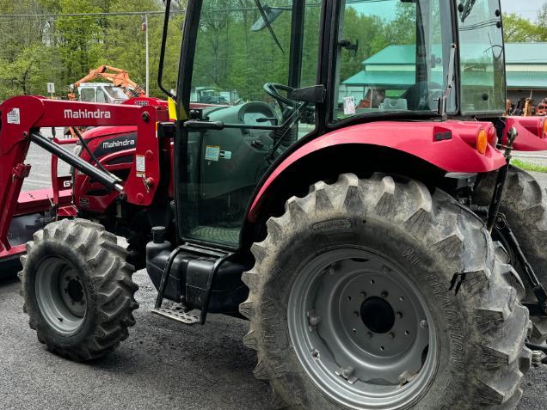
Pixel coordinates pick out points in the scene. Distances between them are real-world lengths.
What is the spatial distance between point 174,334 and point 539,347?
7.98 feet

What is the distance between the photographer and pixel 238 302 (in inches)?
135

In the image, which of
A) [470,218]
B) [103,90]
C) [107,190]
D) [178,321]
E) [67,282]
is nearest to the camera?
[470,218]

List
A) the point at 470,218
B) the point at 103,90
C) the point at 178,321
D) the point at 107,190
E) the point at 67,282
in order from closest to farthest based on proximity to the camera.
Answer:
the point at 470,218
the point at 178,321
the point at 67,282
the point at 107,190
the point at 103,90

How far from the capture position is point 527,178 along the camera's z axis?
3710 mm

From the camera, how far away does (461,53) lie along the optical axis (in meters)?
2.89

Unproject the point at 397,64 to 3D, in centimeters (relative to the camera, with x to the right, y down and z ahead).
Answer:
(60, -67, 280)

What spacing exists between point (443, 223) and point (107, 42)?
43.0 meters

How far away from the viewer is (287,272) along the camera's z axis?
281 cm

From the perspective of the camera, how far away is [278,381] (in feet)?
9.44

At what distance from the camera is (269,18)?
331 cm

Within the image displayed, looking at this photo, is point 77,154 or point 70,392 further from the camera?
point 77,154

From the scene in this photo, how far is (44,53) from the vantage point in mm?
41970

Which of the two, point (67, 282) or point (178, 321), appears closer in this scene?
point (178, 321)

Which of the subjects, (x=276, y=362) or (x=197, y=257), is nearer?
(x=276, y=362)

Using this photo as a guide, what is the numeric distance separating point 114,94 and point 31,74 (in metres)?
23.4

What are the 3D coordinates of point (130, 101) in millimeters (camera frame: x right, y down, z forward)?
(-1148, -830, 4748)

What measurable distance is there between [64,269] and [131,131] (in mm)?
1252

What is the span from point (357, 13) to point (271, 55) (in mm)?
638

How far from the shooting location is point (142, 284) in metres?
5.43

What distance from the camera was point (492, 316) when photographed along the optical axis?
235 centimetres

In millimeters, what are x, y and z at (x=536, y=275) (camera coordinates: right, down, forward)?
(1568, 419, 3530)

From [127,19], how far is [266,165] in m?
41.0
